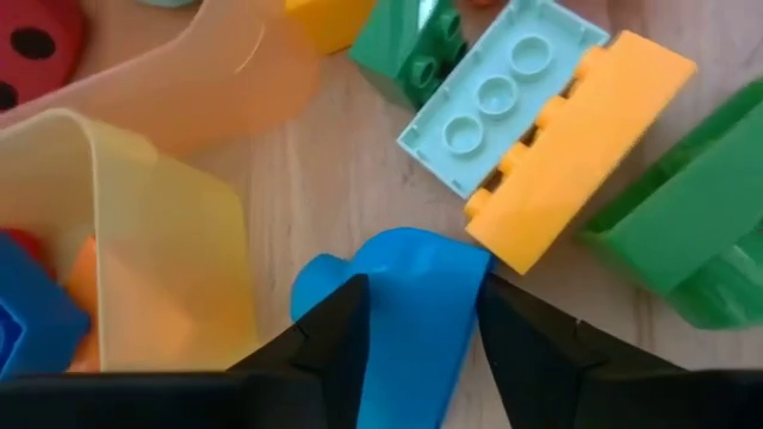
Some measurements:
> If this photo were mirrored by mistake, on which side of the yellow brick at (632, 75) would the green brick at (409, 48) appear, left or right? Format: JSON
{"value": "right"}
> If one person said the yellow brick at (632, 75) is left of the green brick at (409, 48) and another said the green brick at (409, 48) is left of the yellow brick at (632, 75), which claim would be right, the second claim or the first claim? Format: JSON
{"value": "the second claim"}
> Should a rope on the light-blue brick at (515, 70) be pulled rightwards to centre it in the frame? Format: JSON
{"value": "no"}
